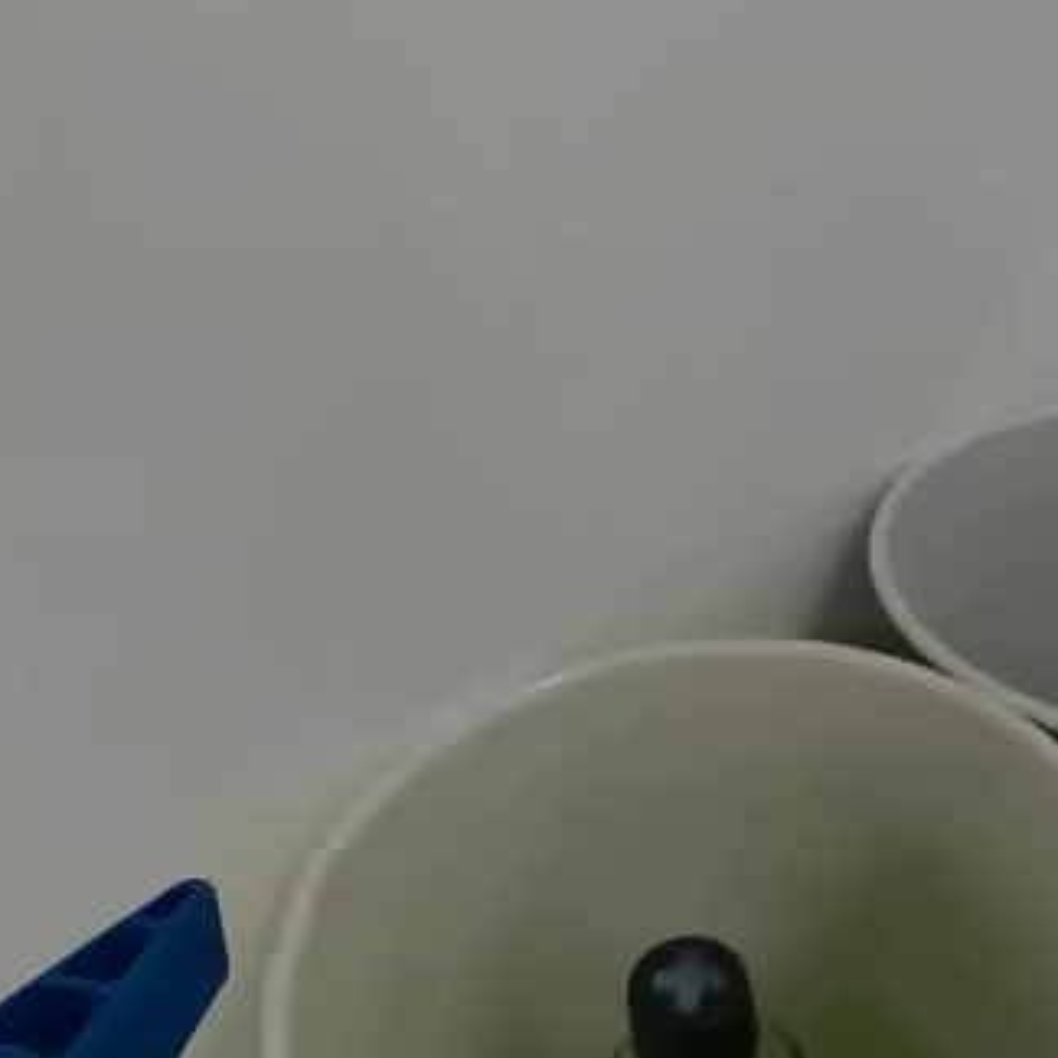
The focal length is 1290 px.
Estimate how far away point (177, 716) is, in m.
0.31
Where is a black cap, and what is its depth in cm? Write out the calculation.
Position in the image: (687, 1010)
Opposite edges: (632, 1025), (751, 1005)
Size in pixels = sqrt((751 - 632)^2 + (1025 - 1005)^2) = 121 px
Actual size ≈ 2.9 cm
Depth = focal length * actual size / size in pixels = 1290 * 2.9 / 121 = 30.9 cm
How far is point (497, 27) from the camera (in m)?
0.31
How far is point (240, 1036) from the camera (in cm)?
34.9
